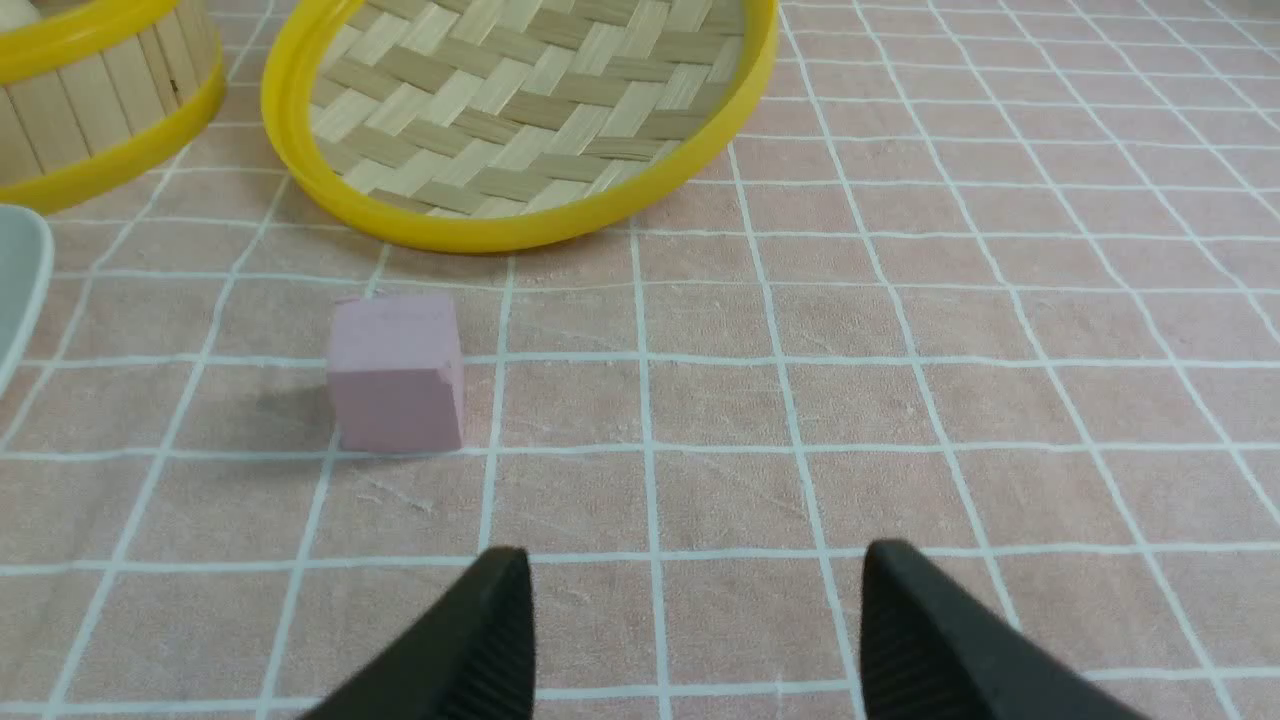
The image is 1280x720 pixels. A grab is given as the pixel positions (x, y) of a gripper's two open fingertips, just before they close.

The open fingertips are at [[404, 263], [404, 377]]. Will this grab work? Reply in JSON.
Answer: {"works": false, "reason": "finger_hits_object"}

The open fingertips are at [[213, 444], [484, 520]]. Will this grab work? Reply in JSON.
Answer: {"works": false, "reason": "slips"}

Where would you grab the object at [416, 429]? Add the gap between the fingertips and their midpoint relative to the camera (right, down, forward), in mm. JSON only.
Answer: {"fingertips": [[306, 403], [496, 388]], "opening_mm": 57, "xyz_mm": [-79, 6, 281]}

